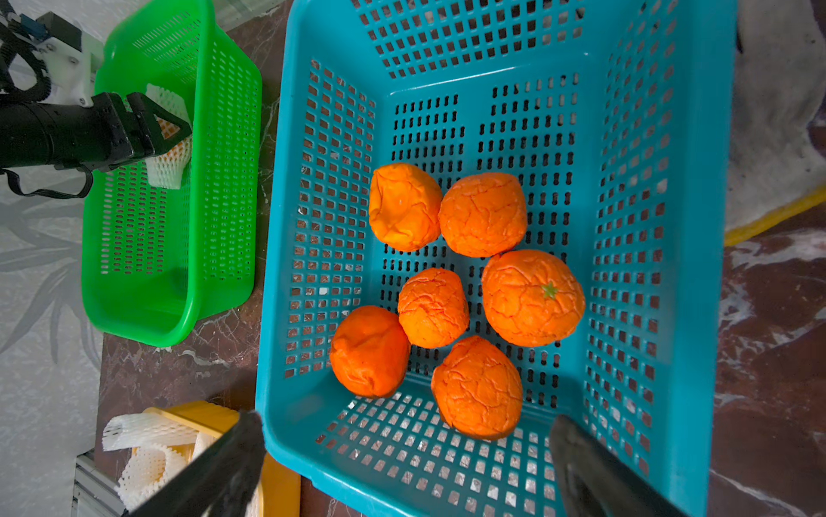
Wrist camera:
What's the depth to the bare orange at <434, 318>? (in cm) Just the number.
21.6

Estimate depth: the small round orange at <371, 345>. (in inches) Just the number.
9.1

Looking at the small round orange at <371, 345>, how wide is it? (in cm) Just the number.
6.4

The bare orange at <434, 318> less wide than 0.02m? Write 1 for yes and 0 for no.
0

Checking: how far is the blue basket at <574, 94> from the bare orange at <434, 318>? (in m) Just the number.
0.202

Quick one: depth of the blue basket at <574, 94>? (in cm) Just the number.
23.4

